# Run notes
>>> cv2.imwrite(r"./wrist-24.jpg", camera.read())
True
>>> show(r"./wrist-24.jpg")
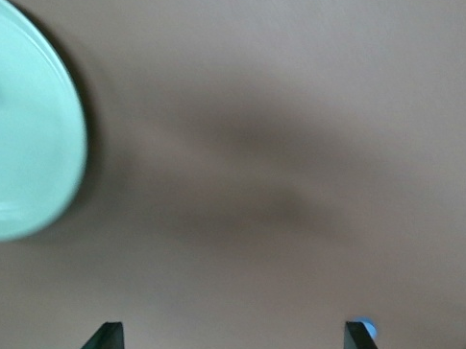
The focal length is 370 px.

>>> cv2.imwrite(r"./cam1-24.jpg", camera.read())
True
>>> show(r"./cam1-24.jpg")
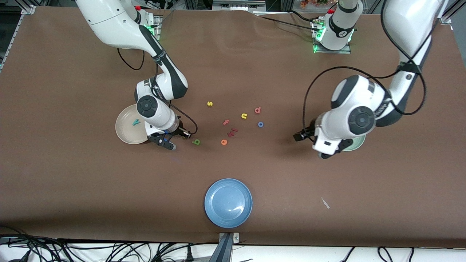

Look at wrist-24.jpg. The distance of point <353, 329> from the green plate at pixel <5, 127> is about 0.299m.
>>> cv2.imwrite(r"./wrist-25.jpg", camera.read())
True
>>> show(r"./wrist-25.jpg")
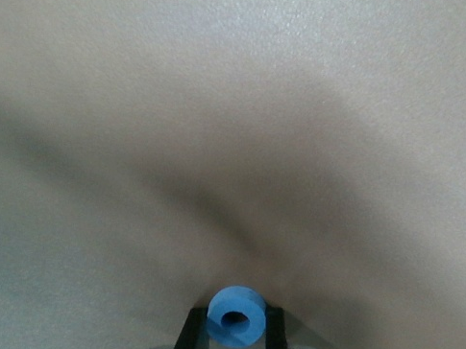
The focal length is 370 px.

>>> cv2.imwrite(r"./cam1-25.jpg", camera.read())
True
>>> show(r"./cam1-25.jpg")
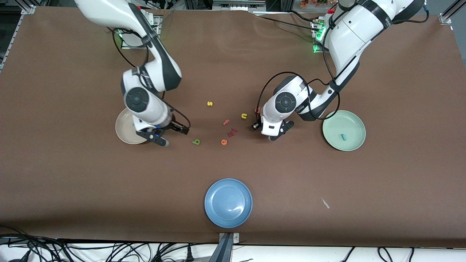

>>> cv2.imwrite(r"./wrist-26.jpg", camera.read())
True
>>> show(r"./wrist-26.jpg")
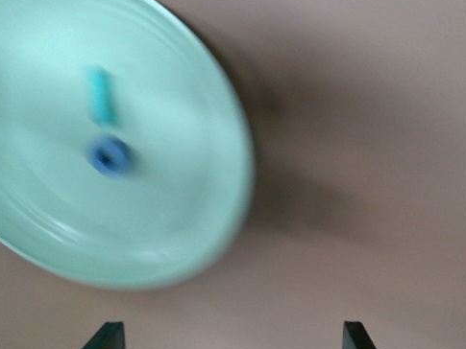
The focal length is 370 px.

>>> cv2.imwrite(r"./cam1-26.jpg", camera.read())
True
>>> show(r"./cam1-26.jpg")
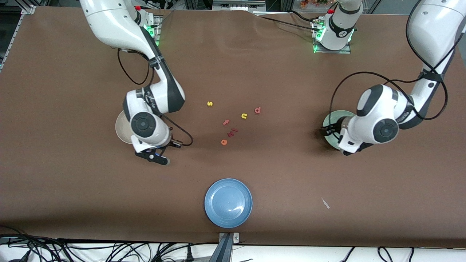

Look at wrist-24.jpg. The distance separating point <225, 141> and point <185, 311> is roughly 0.173m.
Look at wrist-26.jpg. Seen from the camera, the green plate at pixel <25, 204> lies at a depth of 0.265m.
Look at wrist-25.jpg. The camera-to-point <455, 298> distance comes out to 0.147m.
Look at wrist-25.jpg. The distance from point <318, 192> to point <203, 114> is 0.051m.
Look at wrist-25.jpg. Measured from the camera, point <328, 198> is 0.139m away.
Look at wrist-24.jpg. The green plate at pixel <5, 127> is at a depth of 0.307m.
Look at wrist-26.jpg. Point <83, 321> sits 0.325m from the camera.
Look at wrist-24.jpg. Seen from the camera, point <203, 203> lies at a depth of 0.317m.
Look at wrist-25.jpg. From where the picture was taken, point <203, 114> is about 0.133m away.
